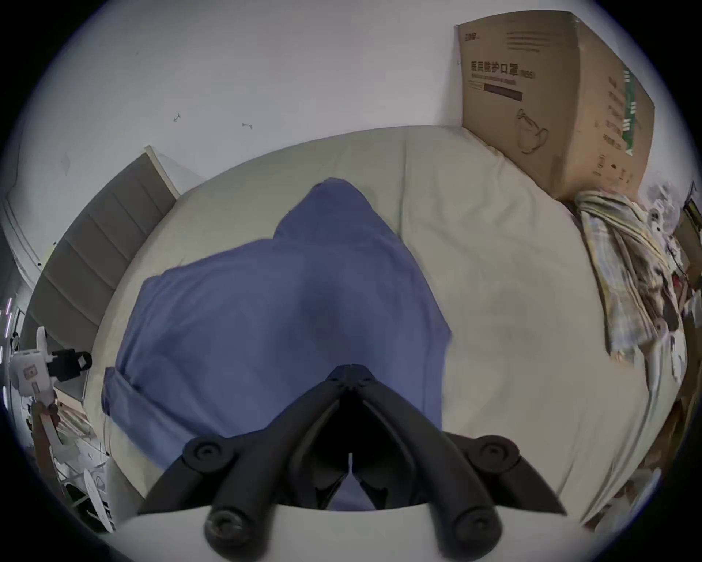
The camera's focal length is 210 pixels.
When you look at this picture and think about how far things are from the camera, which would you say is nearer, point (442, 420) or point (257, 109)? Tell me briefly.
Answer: The nearer one is point (442, 420).
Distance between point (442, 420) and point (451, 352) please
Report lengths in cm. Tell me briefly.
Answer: Just about 7.0 cm.
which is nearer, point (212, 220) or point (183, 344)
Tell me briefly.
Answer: Point (183, 344).
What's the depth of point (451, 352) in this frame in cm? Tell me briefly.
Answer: 19.0 cm.
